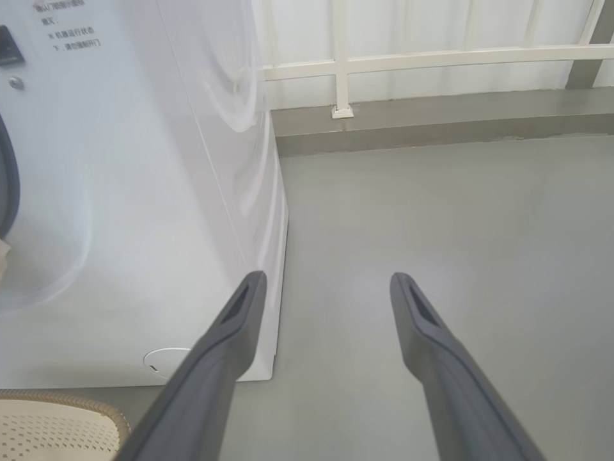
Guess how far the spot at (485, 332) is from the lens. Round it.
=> It's 0.48 metres away.
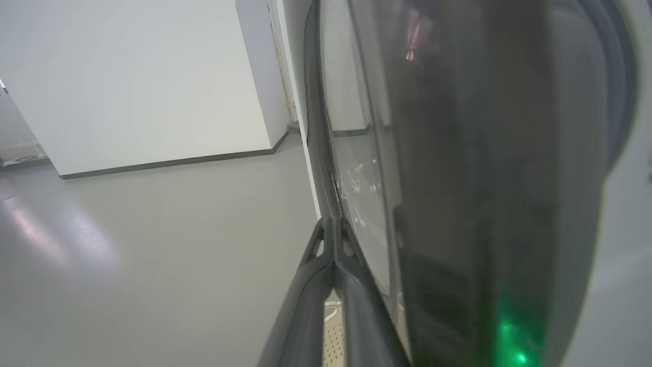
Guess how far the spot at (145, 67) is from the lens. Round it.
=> It's 1.53 metres away.
